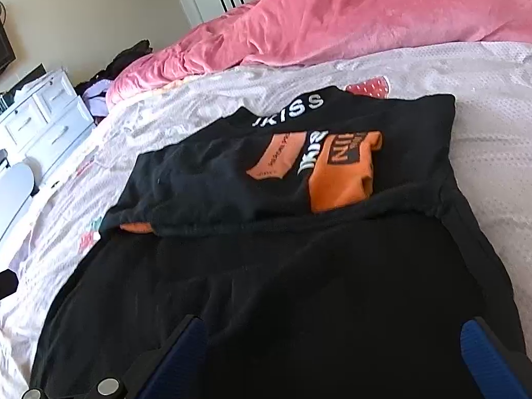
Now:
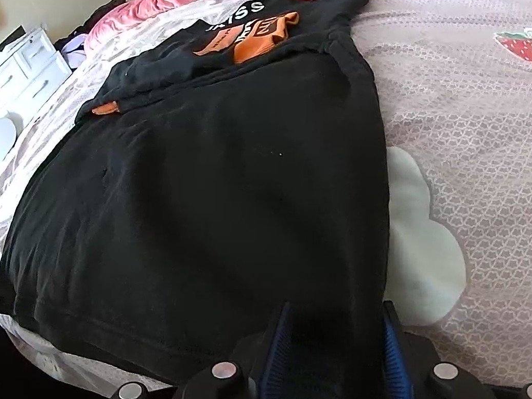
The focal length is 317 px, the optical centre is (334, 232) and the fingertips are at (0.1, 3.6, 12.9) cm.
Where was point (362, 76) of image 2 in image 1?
[497, 286]
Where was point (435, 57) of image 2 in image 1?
out of view
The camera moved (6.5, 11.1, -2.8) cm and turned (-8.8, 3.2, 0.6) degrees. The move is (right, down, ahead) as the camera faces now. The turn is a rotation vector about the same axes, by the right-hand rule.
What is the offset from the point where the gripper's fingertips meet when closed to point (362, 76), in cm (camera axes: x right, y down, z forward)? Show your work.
In image 1: (497, 286)
Lens distortion: too large to triangulate
Depth by eye ≈ 19.5 cm
Right of the camera ≈ 1.9 cm
Down from the camera ≈ -10.5 cm
From the fingertips = (right, down, depth) - fingertips = (1.9, -10.5, 19.5) - (0.1, 3.6, 12.9) = (1.8, -14.1, 6.6) cm
Would the fingertips close on that exact spot? no
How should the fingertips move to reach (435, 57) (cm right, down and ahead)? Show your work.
In image 1: out of view, so can't triangulate
Depth by eye ≈ 20.7 cm
Right of the camera ≈ 7.8 cm
Down from the camera ≈ -13.4 cm
From the fingertips = (right, down, depth) - fingertips = (7.8, -13.4, 20.7) - (0.1, 3.6, 12.9) = (7.7, -17.0, 7.8) cm
Would the fingertips close on that exact spot? no
